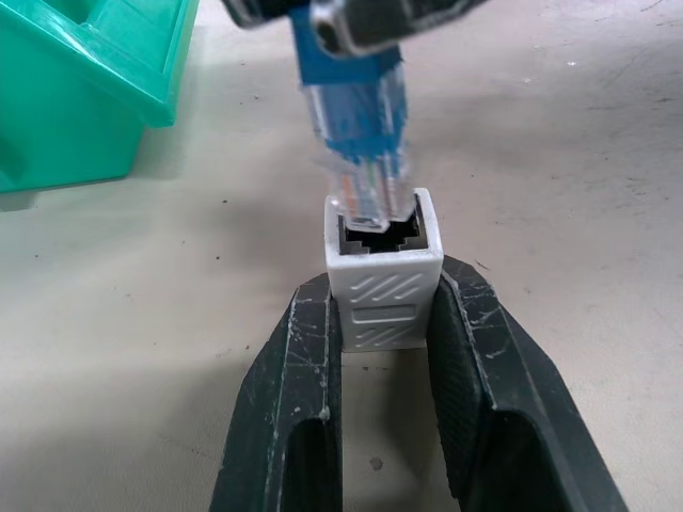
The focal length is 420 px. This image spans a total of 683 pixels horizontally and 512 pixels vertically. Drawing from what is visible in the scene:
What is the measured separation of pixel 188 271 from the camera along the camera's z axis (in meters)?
0.114

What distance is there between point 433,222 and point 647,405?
0.189 feet

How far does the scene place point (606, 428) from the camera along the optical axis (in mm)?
82

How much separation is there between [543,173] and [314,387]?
0.328 ft

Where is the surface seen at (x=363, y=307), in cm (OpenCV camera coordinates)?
(0.4, 1.0, 8.5)

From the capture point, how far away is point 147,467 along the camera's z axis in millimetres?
85

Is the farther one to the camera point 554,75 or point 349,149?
point 554,75

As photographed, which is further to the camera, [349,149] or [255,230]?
[255,230]

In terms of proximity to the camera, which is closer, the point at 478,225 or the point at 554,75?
the point at 478,225

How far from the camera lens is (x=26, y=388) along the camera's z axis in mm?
98

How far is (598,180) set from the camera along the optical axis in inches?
4.78

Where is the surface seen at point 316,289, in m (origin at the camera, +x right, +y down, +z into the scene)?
(-0.005, 0.006, 0.083)

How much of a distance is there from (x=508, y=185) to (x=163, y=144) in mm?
118

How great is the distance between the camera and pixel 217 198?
0.131 metres

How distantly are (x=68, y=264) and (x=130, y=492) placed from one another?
0.230 feet

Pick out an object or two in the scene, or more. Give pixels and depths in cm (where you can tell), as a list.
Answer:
- white coupler (382, 280): 7.9 cm
- blue cable (361, 170)

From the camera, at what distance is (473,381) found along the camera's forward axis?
62 mm

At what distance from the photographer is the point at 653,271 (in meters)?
0.102
